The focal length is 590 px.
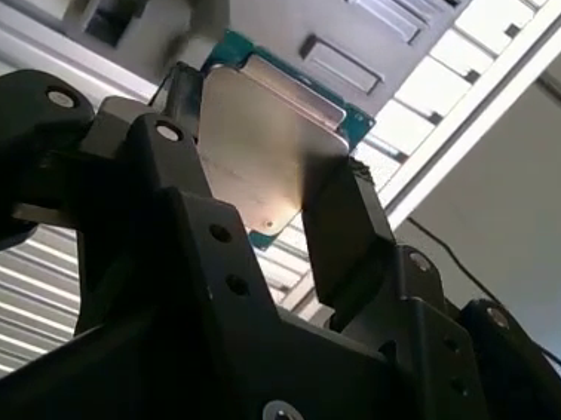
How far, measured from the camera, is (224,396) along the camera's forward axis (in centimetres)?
6.4

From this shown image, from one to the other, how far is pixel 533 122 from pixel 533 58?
108.3 centimetres

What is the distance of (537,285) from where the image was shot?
1755mm

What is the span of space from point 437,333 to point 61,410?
0.058 meters

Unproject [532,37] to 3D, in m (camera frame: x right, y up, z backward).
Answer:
(0.175, 0.120, -0.409)

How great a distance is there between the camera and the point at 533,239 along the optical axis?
5.386 ft

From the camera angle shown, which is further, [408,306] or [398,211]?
[398,211]

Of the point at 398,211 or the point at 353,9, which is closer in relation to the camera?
the point at 353,9

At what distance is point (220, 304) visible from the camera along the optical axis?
0.074m

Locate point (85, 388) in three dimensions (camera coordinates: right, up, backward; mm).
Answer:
(-22, -20, -67)

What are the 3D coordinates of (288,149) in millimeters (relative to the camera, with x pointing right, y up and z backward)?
(2, 15, -146)

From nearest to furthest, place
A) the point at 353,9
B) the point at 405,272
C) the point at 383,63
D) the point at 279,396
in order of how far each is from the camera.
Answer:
the point at 279,396, the point at 405,272, the point at 353,9, the point at 383,63

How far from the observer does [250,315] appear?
76 mm

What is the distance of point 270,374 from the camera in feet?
0.228

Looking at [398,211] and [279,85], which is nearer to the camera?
[279,85]

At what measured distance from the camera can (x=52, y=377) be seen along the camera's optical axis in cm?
6.6

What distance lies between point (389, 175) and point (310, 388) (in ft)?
1.334

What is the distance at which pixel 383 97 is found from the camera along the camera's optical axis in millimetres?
417

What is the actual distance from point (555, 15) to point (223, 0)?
0.239 m

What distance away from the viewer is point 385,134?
44.5 centimetres

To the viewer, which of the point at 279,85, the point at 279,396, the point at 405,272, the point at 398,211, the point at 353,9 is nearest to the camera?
the point at 279,396

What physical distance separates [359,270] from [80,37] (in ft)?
1.041

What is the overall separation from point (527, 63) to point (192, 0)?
0.240 m
